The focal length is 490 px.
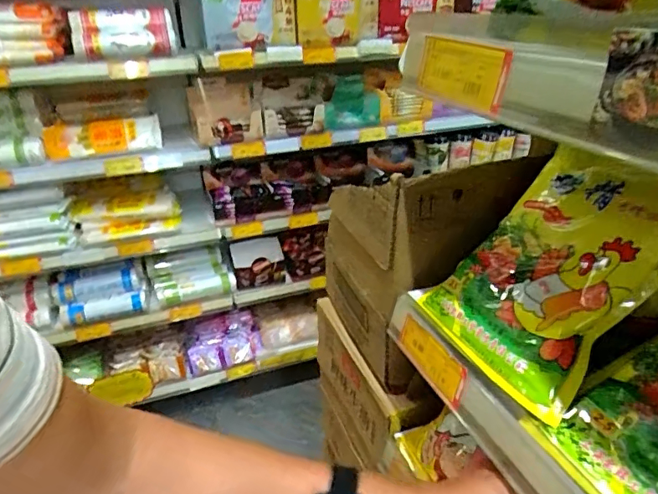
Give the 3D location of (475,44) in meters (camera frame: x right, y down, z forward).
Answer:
(0.098, -0.136, 0.331)

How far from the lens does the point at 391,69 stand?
1.539 m

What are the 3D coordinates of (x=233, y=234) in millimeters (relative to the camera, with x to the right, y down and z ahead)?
(-301, -41, 1546)

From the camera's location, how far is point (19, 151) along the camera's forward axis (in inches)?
49.80

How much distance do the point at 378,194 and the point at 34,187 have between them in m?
1.202

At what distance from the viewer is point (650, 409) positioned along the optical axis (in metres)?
0.319

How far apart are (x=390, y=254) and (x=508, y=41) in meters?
0.255

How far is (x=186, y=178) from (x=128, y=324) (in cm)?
54.6

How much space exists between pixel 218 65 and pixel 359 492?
133.9 centimetres

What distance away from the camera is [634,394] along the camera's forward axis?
1.091 feet

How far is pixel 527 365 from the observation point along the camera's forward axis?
0.356 m

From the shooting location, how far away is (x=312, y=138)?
1.517 meters

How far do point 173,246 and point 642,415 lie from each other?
52.42 inches

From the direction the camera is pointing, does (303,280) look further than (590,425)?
Yes

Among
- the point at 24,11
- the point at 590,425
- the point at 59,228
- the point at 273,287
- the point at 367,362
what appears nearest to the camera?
the point at 590,425

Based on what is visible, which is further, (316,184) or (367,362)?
(316,184)

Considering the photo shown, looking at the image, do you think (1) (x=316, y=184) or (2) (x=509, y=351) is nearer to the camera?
(2) (x=509, y=351)

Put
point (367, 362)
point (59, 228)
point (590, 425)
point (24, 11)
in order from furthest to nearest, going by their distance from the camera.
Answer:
1. point (59, 228)
2. point (24, 11)
3. point (367, 362)
4. point (590, 425)

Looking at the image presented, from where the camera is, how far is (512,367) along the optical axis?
366 mm

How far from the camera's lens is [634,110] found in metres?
0.219

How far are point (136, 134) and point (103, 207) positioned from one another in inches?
9.26

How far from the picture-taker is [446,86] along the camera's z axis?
1.154 ft

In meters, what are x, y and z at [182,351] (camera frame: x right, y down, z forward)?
(-0.508, 0.360, 1.701)
